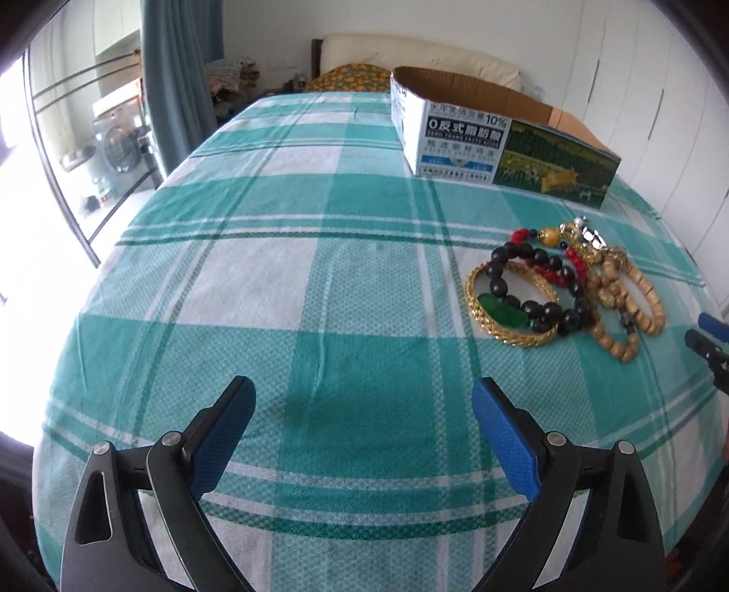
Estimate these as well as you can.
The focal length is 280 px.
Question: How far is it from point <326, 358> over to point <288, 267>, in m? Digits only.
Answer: 0.067

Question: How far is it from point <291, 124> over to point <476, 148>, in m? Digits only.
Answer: 0.279

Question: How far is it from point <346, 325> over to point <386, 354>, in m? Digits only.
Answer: 0.026

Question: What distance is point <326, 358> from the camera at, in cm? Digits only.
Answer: 13.3

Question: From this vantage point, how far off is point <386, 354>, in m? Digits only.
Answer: 0.135

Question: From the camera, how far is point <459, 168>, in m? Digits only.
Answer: 0.243

